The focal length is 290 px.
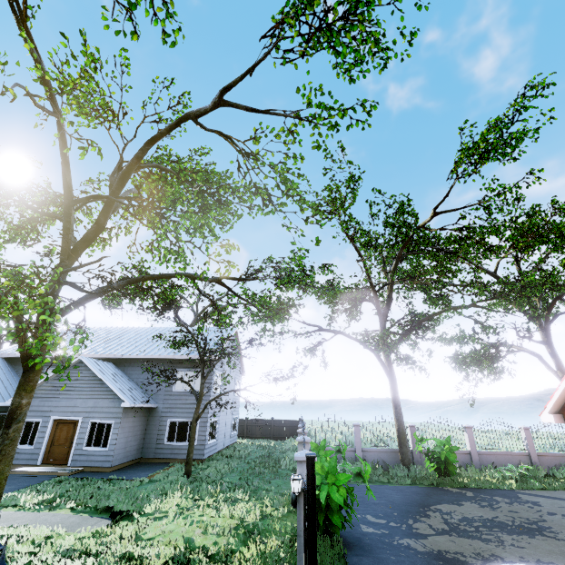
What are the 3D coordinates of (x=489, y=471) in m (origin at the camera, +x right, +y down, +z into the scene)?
(10.88, 9.97, 15.21)

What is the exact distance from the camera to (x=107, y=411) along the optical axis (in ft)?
51.6

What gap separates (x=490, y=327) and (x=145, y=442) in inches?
870

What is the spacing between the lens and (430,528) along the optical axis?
9.08 metres

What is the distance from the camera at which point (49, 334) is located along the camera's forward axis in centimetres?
585

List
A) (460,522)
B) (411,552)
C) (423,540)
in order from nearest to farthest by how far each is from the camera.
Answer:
(411,552)
(423,540)
(460,522)

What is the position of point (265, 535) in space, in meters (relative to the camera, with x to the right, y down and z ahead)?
(-0.45, 6.90, 7.93)

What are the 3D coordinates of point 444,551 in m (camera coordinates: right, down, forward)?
(4.26, 7.07, 7.59)

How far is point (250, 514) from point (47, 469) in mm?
11875

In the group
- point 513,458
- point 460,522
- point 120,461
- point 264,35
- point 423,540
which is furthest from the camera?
point 513,458

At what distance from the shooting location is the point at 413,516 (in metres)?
10.1

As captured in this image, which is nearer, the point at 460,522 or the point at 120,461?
the point at 460,522

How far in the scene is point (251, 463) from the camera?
1724 cm

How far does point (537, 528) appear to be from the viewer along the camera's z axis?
30.2 feet

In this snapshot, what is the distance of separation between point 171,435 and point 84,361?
21.9 ft

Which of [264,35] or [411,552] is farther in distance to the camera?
[411,552]

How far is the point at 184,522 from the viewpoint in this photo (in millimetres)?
8244

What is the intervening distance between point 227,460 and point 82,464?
7673 mm

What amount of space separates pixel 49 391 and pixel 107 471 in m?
5.68

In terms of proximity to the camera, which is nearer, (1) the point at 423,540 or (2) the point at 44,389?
(1) the point at 423,540

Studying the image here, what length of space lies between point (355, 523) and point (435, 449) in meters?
6.92

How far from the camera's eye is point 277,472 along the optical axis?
49.5 feet

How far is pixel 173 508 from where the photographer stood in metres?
9.71
